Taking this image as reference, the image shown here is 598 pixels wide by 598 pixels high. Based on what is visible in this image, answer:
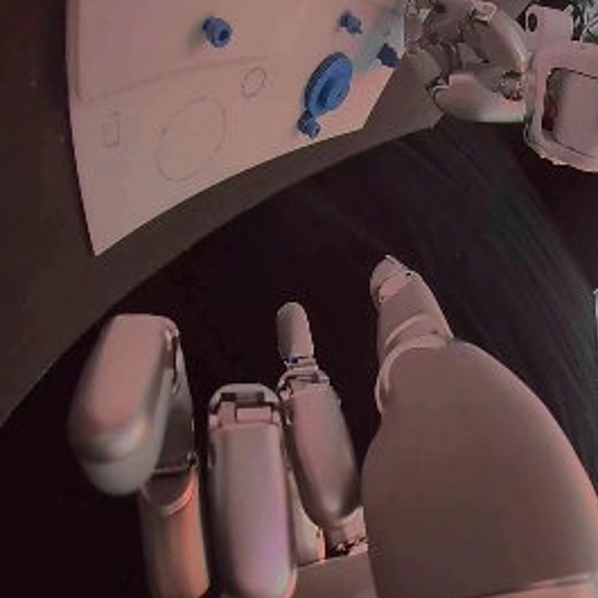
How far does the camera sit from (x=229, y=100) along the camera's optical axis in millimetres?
233

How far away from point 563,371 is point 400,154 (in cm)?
126.0

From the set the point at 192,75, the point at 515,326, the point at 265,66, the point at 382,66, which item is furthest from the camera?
the point at 515,326

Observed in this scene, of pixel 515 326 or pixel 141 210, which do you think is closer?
pixel 141 210

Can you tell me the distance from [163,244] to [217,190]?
0.233 ft

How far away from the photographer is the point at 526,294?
4.397ft

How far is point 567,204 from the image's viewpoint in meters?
2.10

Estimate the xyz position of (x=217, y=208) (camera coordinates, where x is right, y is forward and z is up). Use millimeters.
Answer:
(-93, 346, 83)

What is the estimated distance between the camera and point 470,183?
157.8cm

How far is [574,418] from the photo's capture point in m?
1.07

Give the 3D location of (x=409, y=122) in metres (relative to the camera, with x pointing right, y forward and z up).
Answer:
(0.226, 0.620, 0.323)

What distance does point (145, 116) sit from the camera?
184mm

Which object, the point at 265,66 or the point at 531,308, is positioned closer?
the point at 265,66

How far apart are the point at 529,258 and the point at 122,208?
6.692 feet

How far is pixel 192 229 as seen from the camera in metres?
0.33

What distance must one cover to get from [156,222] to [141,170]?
69 millimetres

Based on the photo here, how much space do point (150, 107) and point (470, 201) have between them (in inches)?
65.26

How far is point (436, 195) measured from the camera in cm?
131.7

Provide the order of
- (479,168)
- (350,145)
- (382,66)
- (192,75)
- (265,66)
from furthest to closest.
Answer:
(479,168) → (350,145) → (382,66) → (265,66) → (192,75)

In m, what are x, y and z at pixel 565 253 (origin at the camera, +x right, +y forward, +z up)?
(2.266, 1.996, 0.447)

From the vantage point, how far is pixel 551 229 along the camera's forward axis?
81.16 inches

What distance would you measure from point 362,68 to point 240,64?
18.2 centimetres

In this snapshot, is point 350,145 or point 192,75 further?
point 350,145
